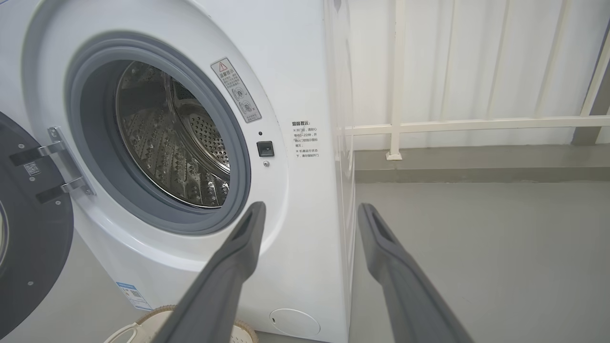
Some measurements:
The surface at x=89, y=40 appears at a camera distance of 29.0 cm.
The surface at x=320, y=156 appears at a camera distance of 27.9 cm.
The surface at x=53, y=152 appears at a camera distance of 38.0 cm.
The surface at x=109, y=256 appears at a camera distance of 49.5 cm.
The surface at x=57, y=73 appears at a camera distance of 32.6 cm.
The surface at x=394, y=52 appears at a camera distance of 84.8 cm.
